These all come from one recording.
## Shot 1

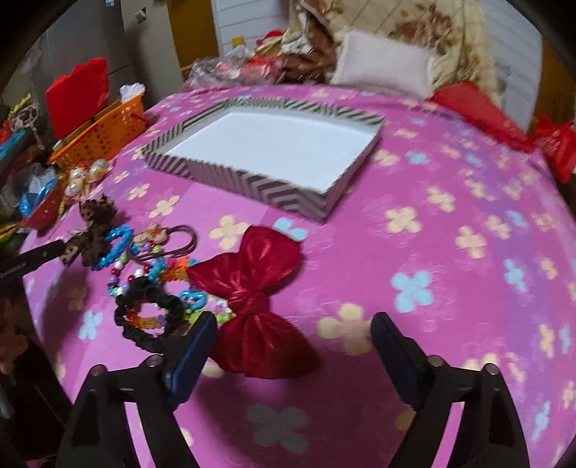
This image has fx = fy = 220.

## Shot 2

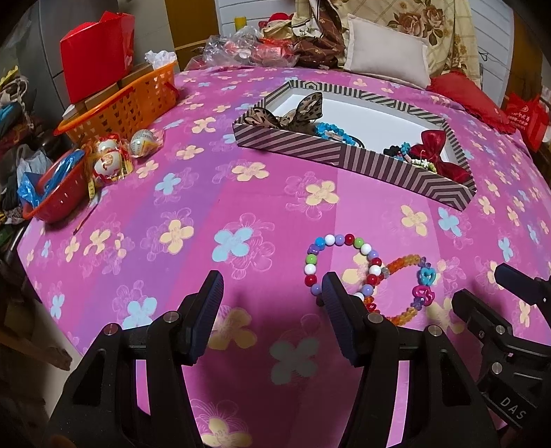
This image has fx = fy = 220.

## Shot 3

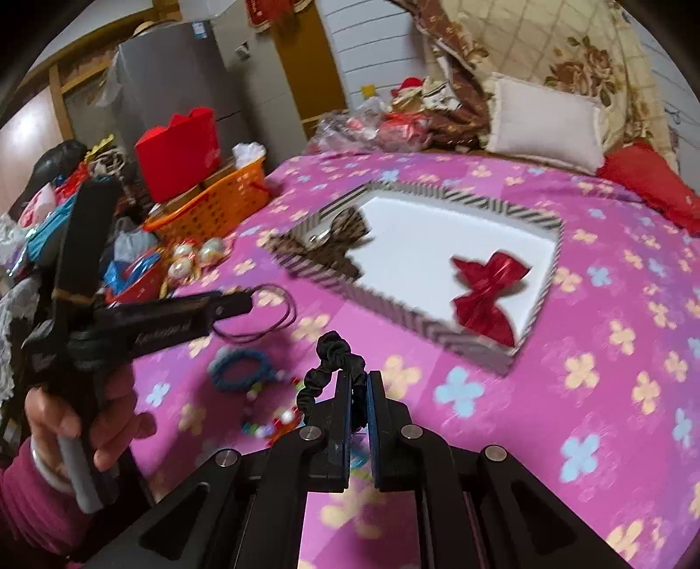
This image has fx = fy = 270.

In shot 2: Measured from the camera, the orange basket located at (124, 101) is 11.4 in away.
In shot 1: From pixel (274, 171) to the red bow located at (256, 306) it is 6.9 in.
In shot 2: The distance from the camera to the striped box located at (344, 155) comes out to 9.1 in.
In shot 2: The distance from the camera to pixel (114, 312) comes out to 6.0 in.
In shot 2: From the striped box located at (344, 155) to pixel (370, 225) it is 3.5 in.
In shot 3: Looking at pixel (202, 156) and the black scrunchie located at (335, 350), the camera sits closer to the black scrunchie located at (335, 350).
